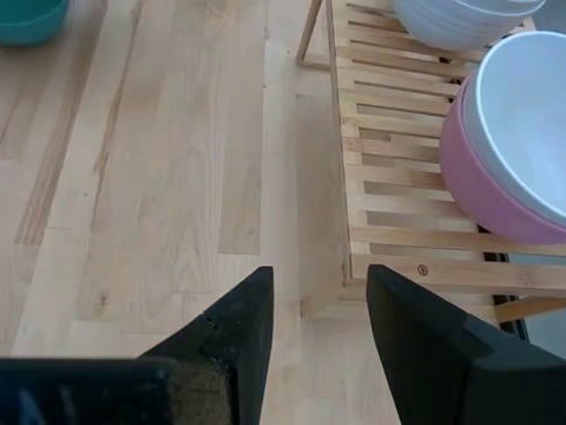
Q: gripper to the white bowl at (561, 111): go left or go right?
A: Right
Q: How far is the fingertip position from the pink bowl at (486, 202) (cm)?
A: 19.5 cm
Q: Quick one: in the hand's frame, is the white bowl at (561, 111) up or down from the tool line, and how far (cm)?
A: Up 2.7 cm
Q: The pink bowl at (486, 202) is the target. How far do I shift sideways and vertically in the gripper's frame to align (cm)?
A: Right 12.6 cm; down 2.6 cm
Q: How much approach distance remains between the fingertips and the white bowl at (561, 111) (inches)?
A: 8.3 in
